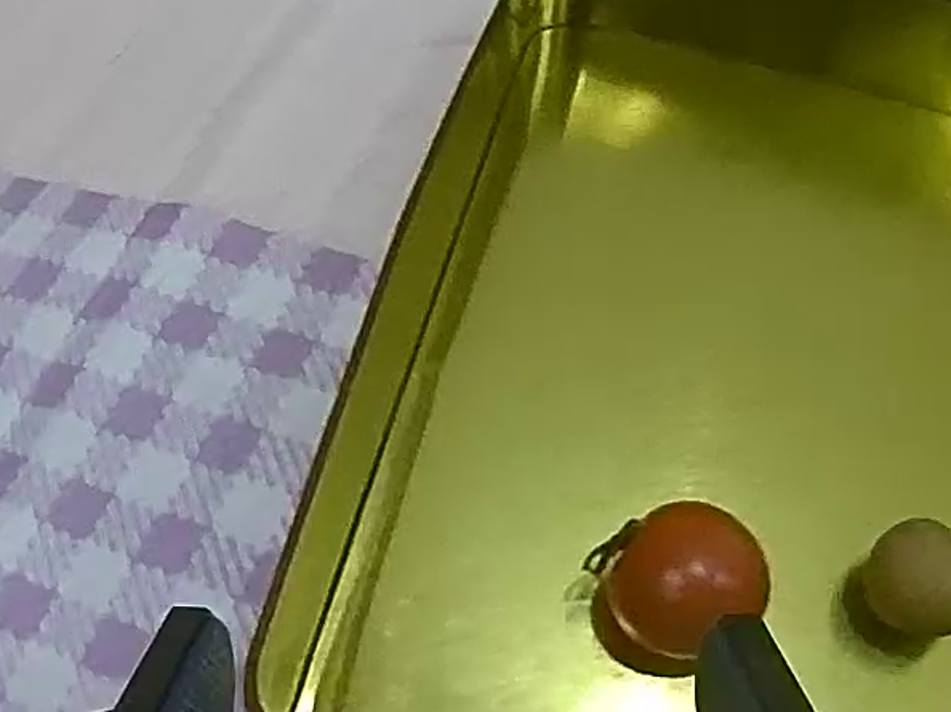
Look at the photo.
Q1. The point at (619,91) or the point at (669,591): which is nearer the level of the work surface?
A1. point at (619,91)

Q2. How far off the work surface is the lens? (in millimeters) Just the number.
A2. 193

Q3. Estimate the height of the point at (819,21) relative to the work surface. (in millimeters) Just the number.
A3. 24

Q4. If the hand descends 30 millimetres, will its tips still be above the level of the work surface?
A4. yes

